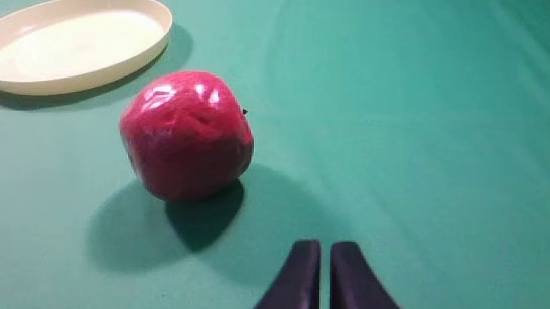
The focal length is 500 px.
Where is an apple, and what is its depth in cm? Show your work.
Position in the image: (186, 135)
Edges: (152, 82), (221, 189)
Size in the image = √((221 - 152)² + (189 - 82)²) = 127 px
Physical size ≈ 7.5 cm
Distance from the camera = focal length · physical size / size in the image = 500 · 7.5 / 127 = 29.5 cm
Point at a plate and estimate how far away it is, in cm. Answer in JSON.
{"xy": [82, 40], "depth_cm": 50.7}
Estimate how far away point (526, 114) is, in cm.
38.8
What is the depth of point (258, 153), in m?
0.363
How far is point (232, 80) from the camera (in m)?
0.446
